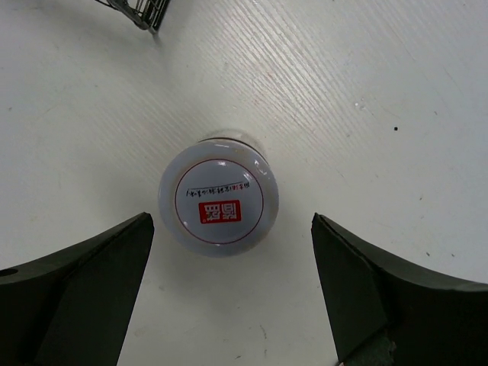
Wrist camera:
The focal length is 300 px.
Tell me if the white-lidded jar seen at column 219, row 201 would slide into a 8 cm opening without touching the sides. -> Yes
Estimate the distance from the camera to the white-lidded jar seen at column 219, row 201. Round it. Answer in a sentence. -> The estimated depth of the white-lidded jar seen at column 219, row 201 from the camera is 15 cm.
